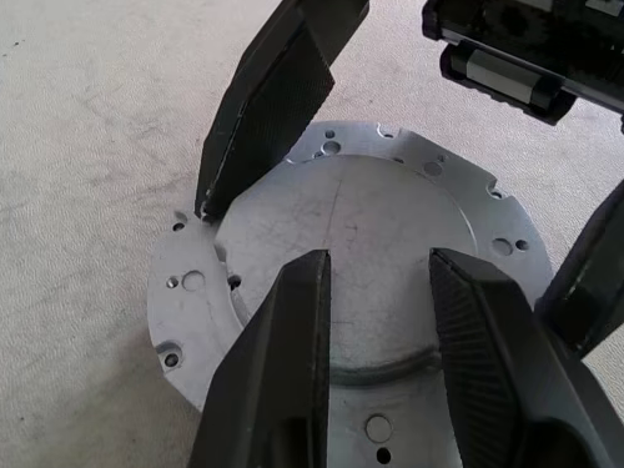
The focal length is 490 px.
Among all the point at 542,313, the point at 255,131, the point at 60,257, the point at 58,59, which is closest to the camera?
the point at 542,313

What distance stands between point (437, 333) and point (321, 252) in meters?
0.029

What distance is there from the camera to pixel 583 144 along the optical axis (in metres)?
0.185

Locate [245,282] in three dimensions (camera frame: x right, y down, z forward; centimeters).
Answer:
(-1.4, 1.0, 10.5)

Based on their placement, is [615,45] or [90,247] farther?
[90,247]

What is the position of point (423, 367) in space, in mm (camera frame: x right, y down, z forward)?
(23, 27, 100)

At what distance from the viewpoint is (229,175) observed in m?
0.117

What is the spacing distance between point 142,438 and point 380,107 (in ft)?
0.464

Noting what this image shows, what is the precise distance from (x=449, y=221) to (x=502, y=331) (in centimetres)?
5.2

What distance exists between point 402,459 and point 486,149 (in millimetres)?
130

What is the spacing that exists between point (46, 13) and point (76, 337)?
0.168m

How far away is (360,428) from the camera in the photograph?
0.094 metres

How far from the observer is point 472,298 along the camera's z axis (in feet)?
0.255

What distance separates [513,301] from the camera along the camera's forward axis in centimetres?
7.7

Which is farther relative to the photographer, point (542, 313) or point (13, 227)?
point (13, 227)

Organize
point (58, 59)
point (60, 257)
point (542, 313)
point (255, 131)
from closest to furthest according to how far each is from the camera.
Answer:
point (542, 313)
point (255, 131)
point (60, 257)
point (58, 59)

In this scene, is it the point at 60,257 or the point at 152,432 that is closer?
the point at 152,432

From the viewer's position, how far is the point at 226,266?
108mm

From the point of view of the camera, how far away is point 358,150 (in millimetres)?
132

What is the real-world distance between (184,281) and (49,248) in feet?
0.220

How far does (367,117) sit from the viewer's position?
0.191 meters

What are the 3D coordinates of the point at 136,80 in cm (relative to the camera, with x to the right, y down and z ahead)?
(-7.1, -6.3, 20.1)

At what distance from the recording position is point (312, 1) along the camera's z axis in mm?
116
